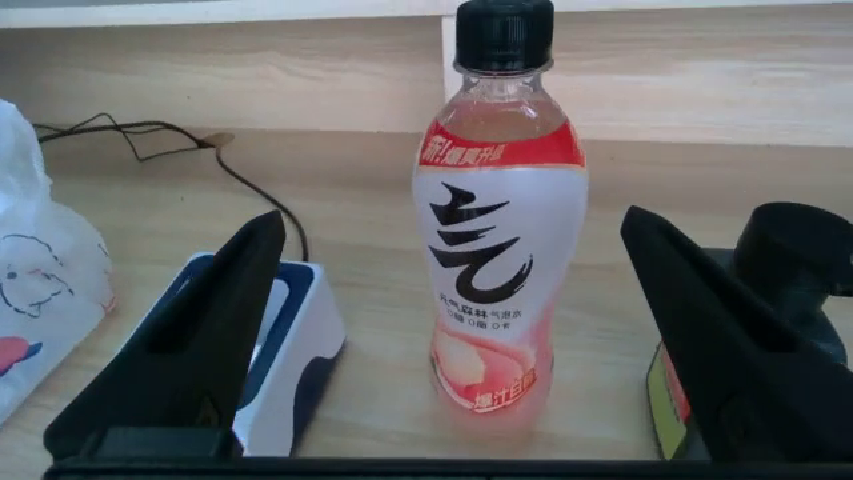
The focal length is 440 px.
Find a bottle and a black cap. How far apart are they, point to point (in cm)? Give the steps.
Bottle: pixel (499, 179), depth ≈ 13.3 cm
Black cap: pixel (504, 27), depth ≈ 12.3 cm
Offset across the image ≈ 4.2 cm
Depth offset = 13.3 − 12.3 = 1.0 cm
Total distance = √(offset across the image² + depth offset²) = √(4.2² + 1.0²) = 4.3 cm
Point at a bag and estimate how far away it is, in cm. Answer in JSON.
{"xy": [57, 299], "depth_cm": 28.6}
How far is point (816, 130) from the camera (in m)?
0.426
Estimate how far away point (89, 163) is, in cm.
52.6
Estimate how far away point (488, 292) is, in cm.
16.0
